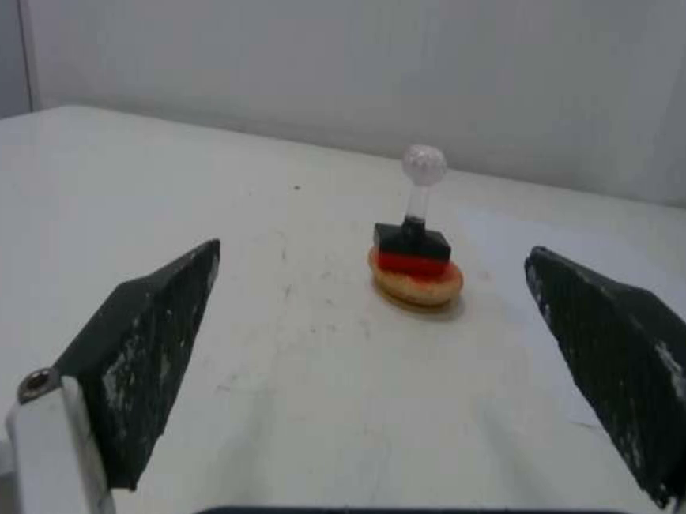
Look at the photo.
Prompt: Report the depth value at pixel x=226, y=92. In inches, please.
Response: 22 in.

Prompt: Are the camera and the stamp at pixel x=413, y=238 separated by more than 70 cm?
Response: No.

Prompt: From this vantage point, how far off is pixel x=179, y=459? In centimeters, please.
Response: 16 cm.

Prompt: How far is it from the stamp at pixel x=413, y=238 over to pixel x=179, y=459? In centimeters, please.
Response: 19 cm.

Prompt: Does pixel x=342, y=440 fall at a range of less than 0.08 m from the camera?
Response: No.

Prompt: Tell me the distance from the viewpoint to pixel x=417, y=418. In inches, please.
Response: 8 in.

